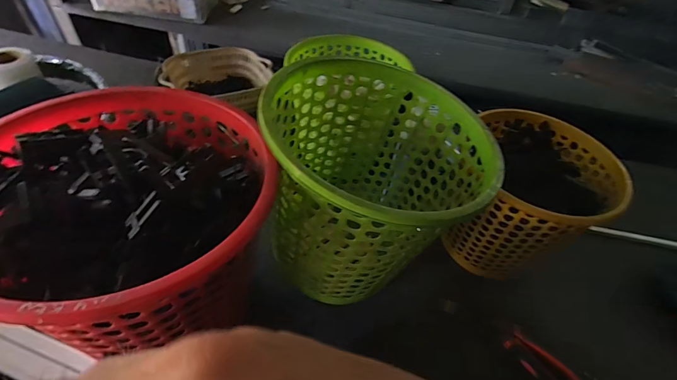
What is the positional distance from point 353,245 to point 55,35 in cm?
218.5

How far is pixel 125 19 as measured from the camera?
1.391 metres

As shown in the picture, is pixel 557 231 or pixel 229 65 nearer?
pixel 557 231

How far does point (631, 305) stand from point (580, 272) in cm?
16.6

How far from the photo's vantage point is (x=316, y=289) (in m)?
0.446

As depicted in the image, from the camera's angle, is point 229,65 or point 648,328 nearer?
point 648,328

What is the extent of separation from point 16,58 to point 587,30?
78.14 inches

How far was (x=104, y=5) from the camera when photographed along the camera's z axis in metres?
1.323

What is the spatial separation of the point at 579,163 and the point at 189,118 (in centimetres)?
53.5

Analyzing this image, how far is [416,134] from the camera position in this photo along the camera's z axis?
1.600 ft

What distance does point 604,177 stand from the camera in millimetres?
471

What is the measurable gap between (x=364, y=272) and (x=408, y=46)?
128.7 centimetres

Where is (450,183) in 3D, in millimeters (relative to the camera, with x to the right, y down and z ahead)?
(139, -8, 438)

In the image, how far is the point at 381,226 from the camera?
0.990 ft

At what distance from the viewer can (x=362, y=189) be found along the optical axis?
0.570 metres

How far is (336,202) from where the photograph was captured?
26.8 cm

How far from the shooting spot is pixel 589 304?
736 millimetres

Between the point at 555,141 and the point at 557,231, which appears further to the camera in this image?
the point at 555,141

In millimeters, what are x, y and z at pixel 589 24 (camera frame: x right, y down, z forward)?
(1099, -726, 1547)

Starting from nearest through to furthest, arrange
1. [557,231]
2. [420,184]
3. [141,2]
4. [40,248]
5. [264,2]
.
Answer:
[40,248], [557,231], [420,184], [141,2], [264,2]

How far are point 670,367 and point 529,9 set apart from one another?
158.3cm

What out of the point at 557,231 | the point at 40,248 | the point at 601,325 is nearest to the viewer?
the point at 40,248

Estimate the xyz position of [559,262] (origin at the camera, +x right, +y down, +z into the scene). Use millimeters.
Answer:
(550, 180, 877)
